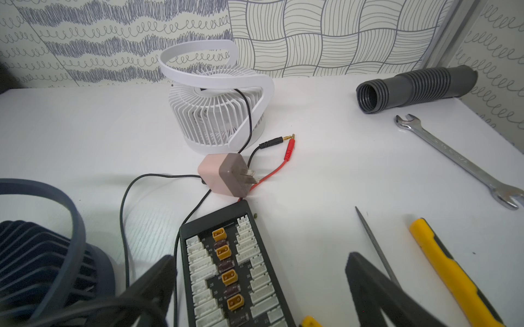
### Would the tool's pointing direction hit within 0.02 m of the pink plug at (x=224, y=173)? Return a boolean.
False

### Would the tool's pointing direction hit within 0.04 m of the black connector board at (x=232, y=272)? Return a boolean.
False

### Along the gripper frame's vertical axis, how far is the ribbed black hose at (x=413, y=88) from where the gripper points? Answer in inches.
Up: 2.2 in

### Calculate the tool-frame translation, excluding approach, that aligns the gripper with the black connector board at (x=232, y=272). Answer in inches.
Left: 0.9 in, down: 2.1 in

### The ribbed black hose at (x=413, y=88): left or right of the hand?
Right

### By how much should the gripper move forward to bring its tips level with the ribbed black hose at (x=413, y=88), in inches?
Roughly 9.0 in

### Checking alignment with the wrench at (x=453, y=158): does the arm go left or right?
Right

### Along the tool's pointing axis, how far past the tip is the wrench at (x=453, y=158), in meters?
Roughly 0.141 m

